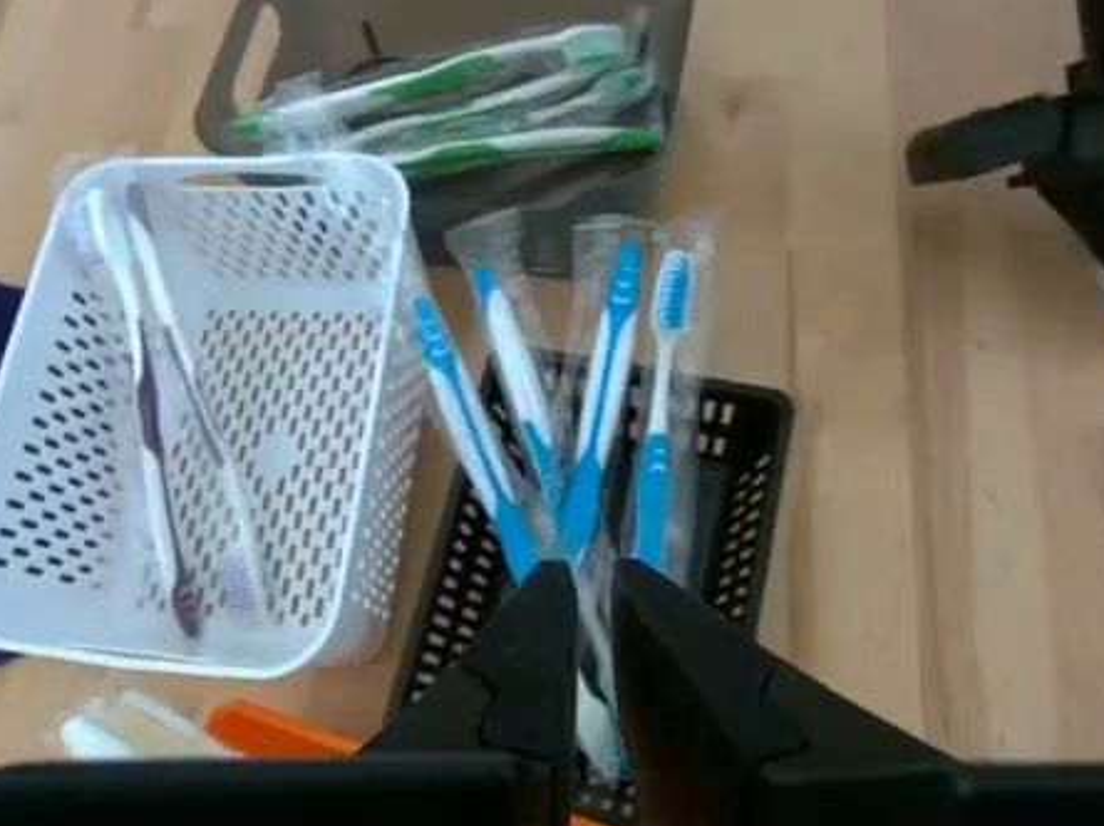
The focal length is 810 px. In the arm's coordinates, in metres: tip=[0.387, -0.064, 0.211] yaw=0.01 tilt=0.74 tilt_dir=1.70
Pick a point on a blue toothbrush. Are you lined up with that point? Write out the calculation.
Blue toothbrush: at (614, 336)
Spot straight below the gripper: (596, 705)
Error right in the picture ≈ 0.012 m
Error up in the picture ≈ 0.121 m
Picture right, in the arm's axes = (cos(yaw), sin(yaw)) = (cos(0.01), sin(0.01)) = (1.000, 0.010)
Picture up, in the arm's axes = (-sin(yaw), cos(yaw)) = (-0.010, 1.000)
Move = error right * picture right + error up * picture up = 0.012 * (1.000, 0.010) + 0.121 * (-0.010, 1.000) = (0.011, 0.121) m
Target = tip + move = (0.387, -0.064) + (0.011, 0.121) = (0.398, 0.057) m
Distance to move = sqrt(0.011^2 + 0.121^2) = 0.121 m
Lined up (within 0.02 m)? 0.121 >= 0.02, so no
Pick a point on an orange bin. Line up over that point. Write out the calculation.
Orange bin: at (266, 735)
Spot straight below the gripper: (596, 705)
Error right in the picture ≈ -0.110 m
Error up in the picture ≈ -0.012 m
Picture right, in the arm's axes = (cos(yaw), sin(yaw)) = (cos(0.01), sin(0.01)) = (1.000, 0.010)
Picture up, in the arm's axes = (-sin(yaw), cos(yaw)) = (-0.010, 1.000)
Move = error right * picture right + error up * picture up = -0.110 * (1.000, 0.010) + (-0.012) * (-0.010, 1.000) = (-0.110, -0.013) m
Target = tip + move = (0.387, -0.064) + (-0.110, -0.013) = (0.277, -0.077) m
Distance to move = sqrt((-0.110)^2 + (-0.013)^2) = 0.111 m
Lined up to begin with (within 0.02 m)? 0.111 >= 0.02, so no
